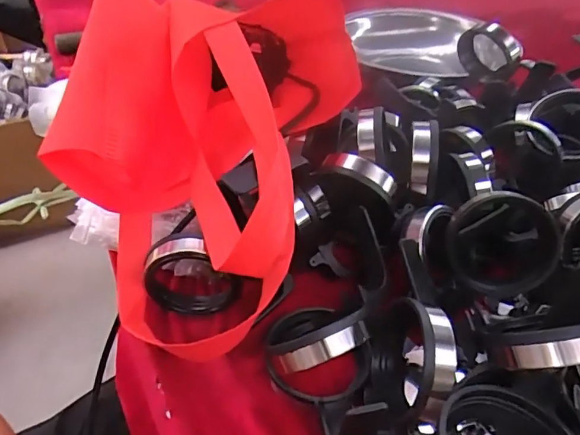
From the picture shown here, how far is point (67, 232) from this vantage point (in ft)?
4.895

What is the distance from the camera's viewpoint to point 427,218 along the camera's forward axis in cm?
34.8

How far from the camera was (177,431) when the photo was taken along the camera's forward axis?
293 mm

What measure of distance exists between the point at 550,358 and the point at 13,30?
2303 millimetres

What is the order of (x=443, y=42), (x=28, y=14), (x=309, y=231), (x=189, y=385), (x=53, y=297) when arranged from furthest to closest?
(x=28, y=14) → (x=53, y=297) → (x=443, y=42) → (x=309, y=231) → (x=189, y=385)

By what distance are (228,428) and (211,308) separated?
9.4 centimetres

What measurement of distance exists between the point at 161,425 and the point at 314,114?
0.245m

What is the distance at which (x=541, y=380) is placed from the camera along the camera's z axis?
0.267m

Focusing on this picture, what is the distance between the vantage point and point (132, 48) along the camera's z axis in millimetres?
441

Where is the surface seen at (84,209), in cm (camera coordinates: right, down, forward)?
(-17.8, -0.7, 41.1)

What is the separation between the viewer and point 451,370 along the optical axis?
0.261 meters

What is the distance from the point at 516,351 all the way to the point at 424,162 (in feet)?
0.553

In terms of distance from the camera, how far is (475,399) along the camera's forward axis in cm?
25.0

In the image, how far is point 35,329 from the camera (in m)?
1.318

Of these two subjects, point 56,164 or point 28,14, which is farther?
point 28,14

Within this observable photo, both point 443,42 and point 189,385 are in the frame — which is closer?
point 189,385

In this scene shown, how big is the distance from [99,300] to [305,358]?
1.267 metres

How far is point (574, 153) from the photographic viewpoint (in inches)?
15.87

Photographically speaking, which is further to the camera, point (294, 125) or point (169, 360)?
point (294, 125)

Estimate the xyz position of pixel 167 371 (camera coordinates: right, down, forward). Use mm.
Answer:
(-82, 104, 319)

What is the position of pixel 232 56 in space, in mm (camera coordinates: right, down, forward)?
(-40, -111, 327)

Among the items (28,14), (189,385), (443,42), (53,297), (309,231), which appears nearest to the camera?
(189,385)

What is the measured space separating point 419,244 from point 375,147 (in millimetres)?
85
